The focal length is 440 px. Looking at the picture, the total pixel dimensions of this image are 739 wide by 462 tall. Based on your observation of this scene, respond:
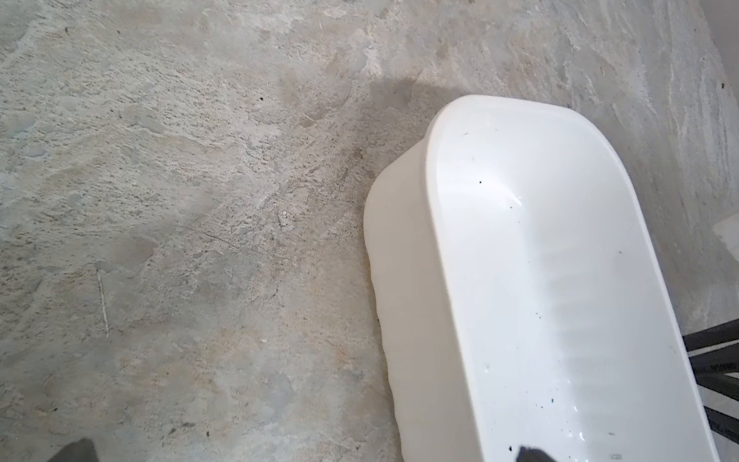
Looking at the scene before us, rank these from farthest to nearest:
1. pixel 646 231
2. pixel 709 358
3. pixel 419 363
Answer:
pixel 709 358, pixel 646 231, pixel 419 363

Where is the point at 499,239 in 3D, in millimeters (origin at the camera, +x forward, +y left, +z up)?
(303, -82, -3)

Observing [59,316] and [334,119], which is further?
[334,119]

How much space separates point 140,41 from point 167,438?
0.159 meters

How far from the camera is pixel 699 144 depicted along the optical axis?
568 millimetres

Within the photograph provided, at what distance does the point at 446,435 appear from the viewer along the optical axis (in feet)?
0.618

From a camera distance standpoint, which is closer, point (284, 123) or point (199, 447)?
point (199, 447)

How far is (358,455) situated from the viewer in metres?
0.216

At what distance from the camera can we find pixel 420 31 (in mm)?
301

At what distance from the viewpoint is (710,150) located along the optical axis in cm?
58.4

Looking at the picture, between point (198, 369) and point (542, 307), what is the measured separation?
22.4 centimetres

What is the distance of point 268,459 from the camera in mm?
190

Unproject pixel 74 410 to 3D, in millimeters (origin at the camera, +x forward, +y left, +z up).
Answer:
(152, 105, -59)

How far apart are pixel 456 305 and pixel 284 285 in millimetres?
79

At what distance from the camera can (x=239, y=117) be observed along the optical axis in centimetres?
20.9

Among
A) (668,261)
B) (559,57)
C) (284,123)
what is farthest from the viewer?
(668,261)

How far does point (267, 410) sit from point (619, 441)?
0.721 feet

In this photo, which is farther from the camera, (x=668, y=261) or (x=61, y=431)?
(x=668, y=261)

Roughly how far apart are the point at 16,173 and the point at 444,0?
0.956 ft

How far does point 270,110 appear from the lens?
0.721ft

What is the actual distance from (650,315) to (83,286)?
0.966 feet

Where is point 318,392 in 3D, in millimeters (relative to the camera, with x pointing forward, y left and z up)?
(209, 25, -68)

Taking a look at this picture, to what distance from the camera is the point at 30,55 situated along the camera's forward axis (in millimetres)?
159
